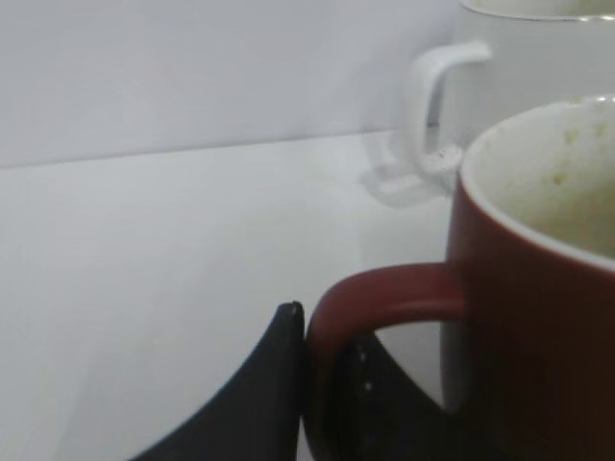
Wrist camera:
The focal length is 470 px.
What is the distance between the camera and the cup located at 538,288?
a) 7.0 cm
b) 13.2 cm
a
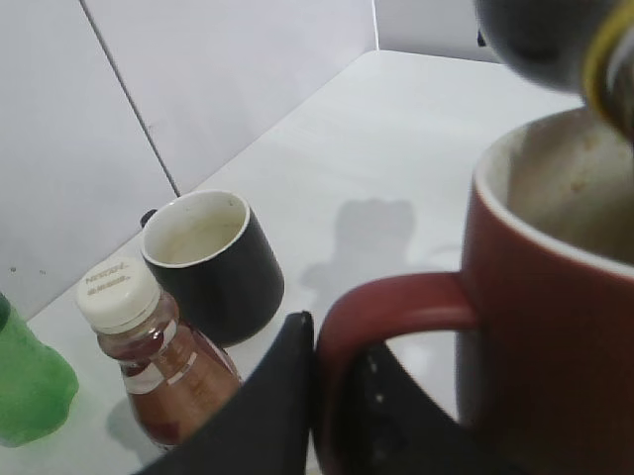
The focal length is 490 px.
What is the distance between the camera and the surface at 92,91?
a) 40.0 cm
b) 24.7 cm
a
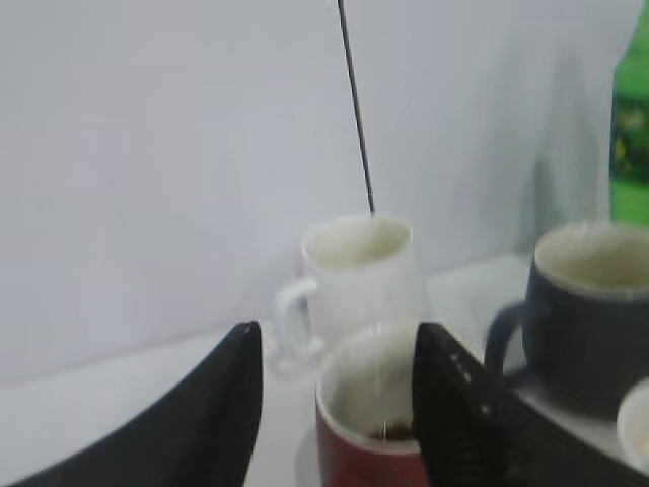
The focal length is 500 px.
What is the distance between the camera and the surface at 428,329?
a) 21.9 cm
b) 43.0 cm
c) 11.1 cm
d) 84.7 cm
c
